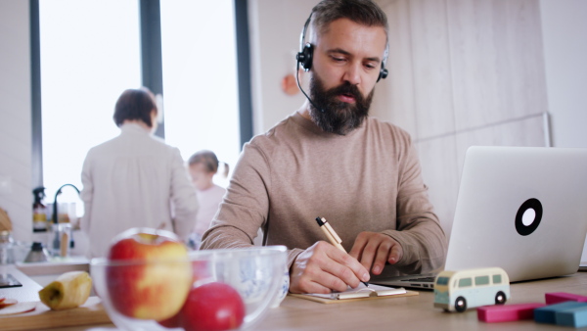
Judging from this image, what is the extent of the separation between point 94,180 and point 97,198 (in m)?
0.08

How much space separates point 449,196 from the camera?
3.49m

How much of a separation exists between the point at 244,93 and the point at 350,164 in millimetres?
2696

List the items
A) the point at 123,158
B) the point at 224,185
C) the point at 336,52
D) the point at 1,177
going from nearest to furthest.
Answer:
1. the point at 336,52
2. the point at 123,158
3. the point at 1,177
4. the point at 224,185

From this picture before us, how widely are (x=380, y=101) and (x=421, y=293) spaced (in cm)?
326

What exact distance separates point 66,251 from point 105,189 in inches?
23.4

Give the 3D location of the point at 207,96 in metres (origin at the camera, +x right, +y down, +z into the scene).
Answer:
(-0.62, -0.50, 4.07)

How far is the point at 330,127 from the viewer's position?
1.56 m

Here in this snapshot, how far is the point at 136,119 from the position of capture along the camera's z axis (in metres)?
2.61

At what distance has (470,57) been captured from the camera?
3.31m

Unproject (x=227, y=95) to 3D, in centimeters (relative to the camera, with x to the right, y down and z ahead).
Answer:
(-49, -52, 416)

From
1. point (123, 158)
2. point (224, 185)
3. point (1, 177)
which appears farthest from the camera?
point (224, 185)

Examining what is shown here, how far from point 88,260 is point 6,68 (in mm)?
1465

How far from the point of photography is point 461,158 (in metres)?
3.38

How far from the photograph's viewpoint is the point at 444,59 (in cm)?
352

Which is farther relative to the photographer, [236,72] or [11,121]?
[236,72]

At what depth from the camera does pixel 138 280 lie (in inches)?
18.6

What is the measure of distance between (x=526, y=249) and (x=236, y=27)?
3.49m

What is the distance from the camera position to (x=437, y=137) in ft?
11.7

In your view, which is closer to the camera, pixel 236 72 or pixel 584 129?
pixel 584 129

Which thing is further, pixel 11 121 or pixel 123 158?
pixel 11 121

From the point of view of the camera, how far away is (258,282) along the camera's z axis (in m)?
0.55

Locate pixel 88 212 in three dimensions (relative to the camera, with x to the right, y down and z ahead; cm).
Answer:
(-95, 22, 260)
